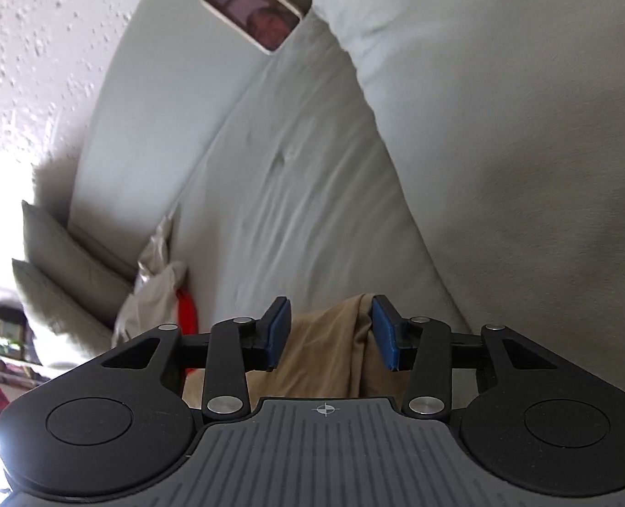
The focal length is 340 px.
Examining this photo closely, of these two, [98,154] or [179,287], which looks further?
[98,154]

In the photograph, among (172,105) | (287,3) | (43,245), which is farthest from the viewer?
(43,245)

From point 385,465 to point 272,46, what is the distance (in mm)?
506

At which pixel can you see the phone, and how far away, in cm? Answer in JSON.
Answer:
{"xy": [256, 14], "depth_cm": 39.3}

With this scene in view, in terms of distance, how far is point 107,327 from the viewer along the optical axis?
0.891m

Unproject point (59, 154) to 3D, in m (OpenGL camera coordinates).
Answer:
(-0.638, 0.236, -0.660)

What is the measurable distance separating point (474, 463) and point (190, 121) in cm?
63.0

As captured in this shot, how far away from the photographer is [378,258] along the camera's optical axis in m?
0.217

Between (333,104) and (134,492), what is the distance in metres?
0.320

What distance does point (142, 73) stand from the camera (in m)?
0.501

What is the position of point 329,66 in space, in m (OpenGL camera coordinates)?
(0.017, 0.198, -0.324)

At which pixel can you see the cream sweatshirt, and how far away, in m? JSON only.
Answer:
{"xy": [153, 287], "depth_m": 0.485}

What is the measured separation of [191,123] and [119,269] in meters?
0.547

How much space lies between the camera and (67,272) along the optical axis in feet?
2.628

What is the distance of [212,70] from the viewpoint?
47.9cm

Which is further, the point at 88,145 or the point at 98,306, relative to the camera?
the point at 98,306

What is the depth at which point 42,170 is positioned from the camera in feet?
2.242

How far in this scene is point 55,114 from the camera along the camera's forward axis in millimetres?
567

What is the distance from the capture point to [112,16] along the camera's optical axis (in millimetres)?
429
